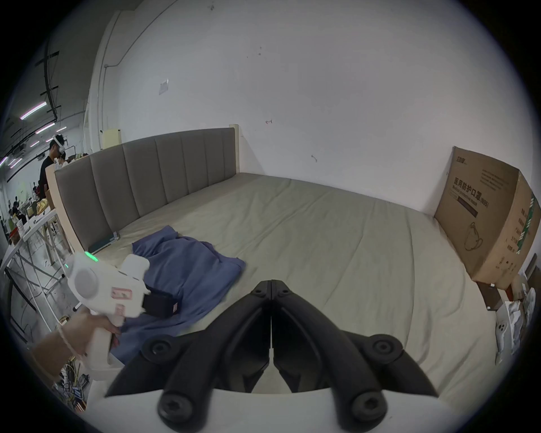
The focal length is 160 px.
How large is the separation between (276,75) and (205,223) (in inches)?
40.36

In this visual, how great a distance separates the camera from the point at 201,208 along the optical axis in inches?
26.26

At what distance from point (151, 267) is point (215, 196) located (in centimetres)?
50.6

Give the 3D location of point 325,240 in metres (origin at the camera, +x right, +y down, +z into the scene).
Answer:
(0.179, 0.077, 0.499)

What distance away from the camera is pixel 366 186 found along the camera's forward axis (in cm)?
87.9

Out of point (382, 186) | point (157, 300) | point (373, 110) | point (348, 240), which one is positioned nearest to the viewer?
point (157, 300)

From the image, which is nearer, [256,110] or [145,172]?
[145,172]

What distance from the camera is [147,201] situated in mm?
609

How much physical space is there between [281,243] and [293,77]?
39.76 inches

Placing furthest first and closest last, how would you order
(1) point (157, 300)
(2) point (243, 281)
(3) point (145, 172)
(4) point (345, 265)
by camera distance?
(3) point (145, 172), (4) point (345, 265), (2) point (243, 281), (1) point (157, 300)

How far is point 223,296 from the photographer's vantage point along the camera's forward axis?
31.5 cm

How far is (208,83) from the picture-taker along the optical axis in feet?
3.238

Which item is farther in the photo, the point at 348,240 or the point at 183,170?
the point at 183,170

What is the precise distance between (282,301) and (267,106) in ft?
3.792

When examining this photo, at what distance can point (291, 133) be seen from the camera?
0.947 m

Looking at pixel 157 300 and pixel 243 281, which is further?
pixel 243 281

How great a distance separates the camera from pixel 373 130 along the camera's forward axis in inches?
28.14

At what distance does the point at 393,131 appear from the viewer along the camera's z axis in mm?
656

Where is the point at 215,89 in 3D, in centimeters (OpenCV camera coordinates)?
(-45.6, -104.7, 99.6)

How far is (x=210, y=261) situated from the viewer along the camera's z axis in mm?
398

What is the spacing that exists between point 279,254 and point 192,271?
238 millimetres

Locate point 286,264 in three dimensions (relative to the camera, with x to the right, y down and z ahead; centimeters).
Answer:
(4.2, 12.5, 40.7)

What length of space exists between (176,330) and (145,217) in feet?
1.886
